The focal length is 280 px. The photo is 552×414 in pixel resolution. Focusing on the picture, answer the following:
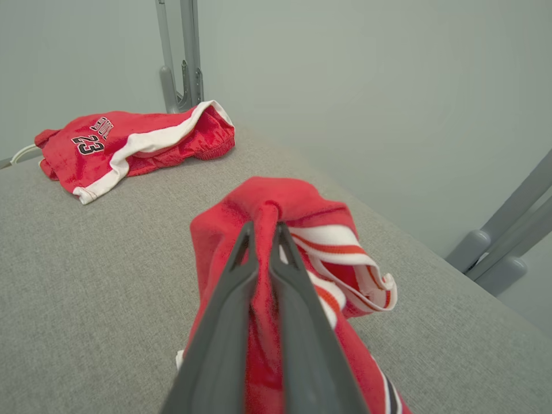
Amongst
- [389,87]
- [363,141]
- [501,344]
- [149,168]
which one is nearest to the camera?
[501,344]

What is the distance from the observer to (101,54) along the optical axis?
80.3 centimetres

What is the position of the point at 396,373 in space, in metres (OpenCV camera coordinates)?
(0.093, 0.129, 0.225)

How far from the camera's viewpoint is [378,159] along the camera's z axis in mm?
661

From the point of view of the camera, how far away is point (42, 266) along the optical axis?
0.25m

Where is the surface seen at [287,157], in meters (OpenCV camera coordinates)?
(0.019, -0.078, 0.447)

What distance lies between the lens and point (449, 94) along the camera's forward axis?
1.662ft

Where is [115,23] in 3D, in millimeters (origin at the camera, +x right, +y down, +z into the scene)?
(-469, -540, 784)

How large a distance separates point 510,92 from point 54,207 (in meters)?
0.65

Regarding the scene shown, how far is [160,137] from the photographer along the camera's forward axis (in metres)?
0.36

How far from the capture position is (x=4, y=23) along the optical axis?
0.62m

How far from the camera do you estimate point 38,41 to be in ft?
2.25

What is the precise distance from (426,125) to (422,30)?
0.16m

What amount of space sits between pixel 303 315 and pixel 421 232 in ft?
2.20

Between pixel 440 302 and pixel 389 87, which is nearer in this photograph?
pixel 440 302

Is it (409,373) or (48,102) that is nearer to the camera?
(409,373)

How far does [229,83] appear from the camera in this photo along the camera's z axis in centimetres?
93.8

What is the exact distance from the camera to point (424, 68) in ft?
1.69

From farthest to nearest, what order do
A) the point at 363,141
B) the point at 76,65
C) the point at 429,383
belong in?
1. the point at 76,65
2. the point at 363,141
3. the point at 429,383

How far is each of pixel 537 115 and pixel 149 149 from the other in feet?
1.83

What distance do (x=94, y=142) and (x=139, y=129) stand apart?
0.07m

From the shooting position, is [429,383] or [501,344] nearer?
[429,383]

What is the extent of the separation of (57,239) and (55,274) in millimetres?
45
